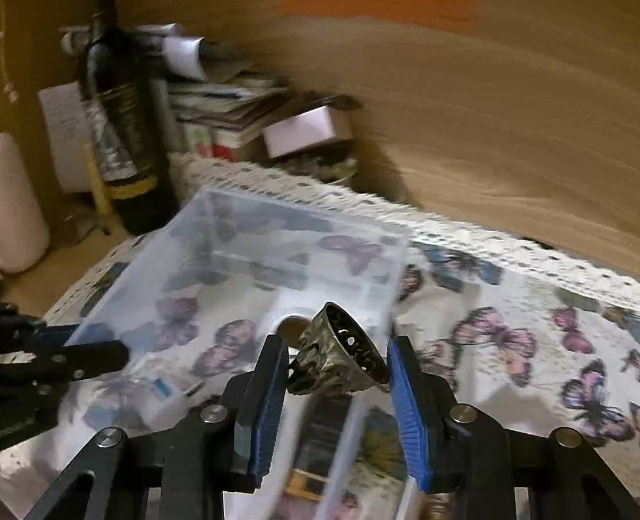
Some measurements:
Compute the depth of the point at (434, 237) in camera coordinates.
319 mm

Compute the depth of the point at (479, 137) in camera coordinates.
329 mm

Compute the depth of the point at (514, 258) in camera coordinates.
302 mm

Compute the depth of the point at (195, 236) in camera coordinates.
263 mm

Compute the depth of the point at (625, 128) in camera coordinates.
242 mm

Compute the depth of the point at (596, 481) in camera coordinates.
46 mm

